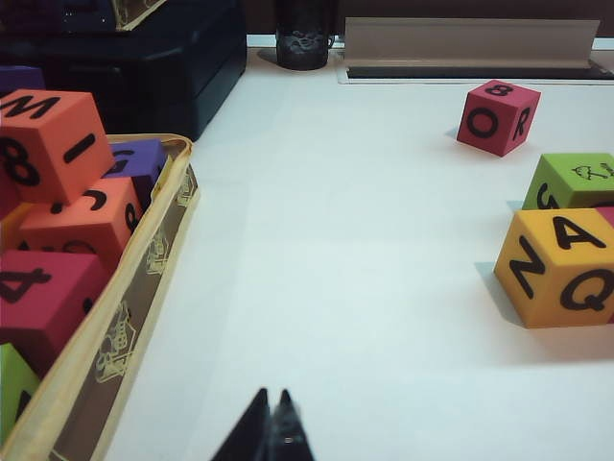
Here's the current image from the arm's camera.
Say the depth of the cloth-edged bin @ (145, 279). 10.1 in
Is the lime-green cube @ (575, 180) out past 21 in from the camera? No
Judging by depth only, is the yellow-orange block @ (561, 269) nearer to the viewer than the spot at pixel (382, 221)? Yes
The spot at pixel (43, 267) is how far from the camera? 8.5 in
